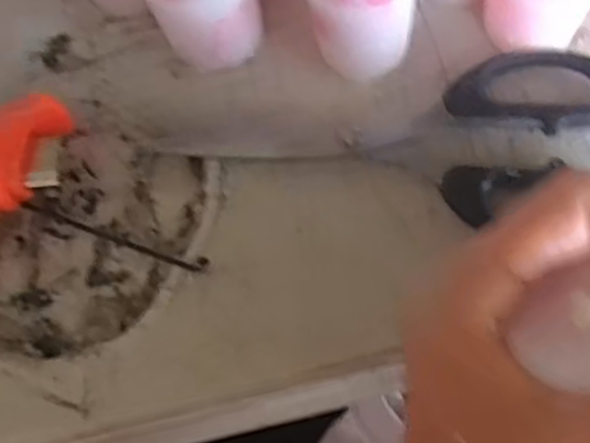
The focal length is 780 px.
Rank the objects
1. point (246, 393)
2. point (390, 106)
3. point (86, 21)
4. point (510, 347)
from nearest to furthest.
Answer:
point (510, 347) → point (246, 393) → point (390, 106) → point (86, 21)

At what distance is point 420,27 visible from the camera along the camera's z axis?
29.3 cm

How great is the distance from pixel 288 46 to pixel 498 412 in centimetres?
17.6

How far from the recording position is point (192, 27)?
0.885ft

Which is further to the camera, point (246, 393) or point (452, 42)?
point (452, 42)

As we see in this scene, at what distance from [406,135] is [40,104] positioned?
12.4cm

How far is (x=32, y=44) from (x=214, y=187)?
9.9 centimetres

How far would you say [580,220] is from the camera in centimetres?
17.0

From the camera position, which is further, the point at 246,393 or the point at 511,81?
the point at 511,81

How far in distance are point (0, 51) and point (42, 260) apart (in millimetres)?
92

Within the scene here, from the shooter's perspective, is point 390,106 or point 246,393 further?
point 390,106

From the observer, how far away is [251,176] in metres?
0.273

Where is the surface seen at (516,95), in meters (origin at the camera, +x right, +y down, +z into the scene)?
(0.082, -0.047, 0.279)

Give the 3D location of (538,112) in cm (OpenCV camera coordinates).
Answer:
(8.7, -3.9, 26.9)

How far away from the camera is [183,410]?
255mm

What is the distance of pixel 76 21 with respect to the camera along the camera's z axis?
312 millimetres

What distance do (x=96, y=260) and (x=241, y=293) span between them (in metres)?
0.051

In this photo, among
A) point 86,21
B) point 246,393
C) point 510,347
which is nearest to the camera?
point 510,347

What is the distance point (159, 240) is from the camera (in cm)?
27.3

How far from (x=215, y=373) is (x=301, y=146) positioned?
0.265 ft

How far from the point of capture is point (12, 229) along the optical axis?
0.274m

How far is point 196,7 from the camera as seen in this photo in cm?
26.3

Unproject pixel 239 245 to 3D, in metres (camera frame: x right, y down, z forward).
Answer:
(-0.018, 0.008, 0.266)
